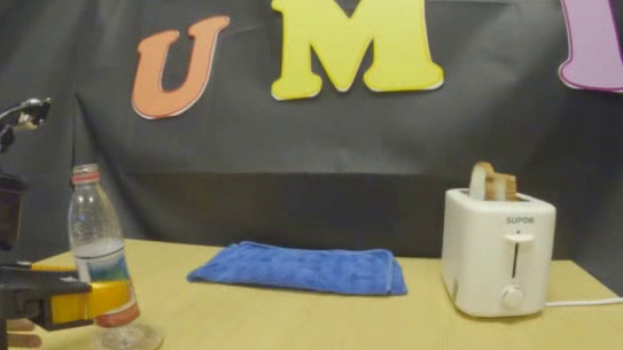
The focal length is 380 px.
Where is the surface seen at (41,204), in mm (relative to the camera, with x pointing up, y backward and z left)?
(-64, -960, 895)

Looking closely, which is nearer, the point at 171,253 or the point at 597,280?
the point at 597,280

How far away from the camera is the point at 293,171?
752mm

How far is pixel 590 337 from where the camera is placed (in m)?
0.29

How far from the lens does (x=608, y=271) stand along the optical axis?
0.49 metres

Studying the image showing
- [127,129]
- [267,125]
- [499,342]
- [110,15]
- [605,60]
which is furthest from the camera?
[110,15]

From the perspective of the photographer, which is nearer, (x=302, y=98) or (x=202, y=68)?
(x=302, y=98)

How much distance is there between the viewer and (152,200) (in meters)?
0.92

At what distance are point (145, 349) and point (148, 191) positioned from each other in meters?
0.66

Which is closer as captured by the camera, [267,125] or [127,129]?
[267,125]

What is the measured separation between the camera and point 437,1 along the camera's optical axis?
0.61 meters

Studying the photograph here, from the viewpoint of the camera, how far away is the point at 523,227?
37.0 centimetres

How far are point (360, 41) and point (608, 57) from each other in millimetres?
475

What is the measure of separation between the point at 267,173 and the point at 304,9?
0.43 metres

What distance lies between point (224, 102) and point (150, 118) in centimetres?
25.3

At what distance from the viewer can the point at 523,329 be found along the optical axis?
34.7 cm

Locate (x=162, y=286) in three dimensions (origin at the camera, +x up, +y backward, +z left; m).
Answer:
(-0.205, -0.562, 0.261)

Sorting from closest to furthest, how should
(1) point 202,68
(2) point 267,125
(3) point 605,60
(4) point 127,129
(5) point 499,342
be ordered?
(5) point 499,342 < (3) point 605,60 < (2) point 267,125 < (1) point 202,68 < (4) point 127,129

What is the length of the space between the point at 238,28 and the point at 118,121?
0.46 meters

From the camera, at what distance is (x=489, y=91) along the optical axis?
0.57m

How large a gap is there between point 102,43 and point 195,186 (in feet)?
2.53

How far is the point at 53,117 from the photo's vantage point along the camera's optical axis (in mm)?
1001

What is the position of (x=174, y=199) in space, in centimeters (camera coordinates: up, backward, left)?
(-5.9, -88.2, 34.8)
